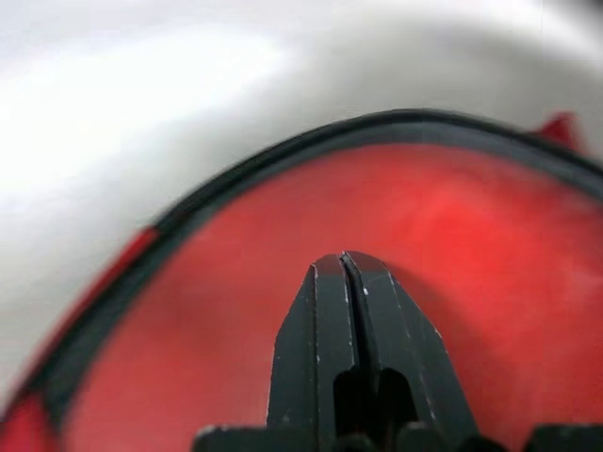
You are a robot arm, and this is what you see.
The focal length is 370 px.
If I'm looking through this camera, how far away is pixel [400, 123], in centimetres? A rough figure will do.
Around 12cm.
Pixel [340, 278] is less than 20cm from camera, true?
yes
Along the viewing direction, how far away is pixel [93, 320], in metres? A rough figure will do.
Its depth is about 0.09m.
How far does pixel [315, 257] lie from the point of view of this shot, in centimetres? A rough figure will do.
Maybe 11cm.
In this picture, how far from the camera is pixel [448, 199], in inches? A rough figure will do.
The depth is 5in.
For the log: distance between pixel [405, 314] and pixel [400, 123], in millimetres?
Somewhere around 72mm.
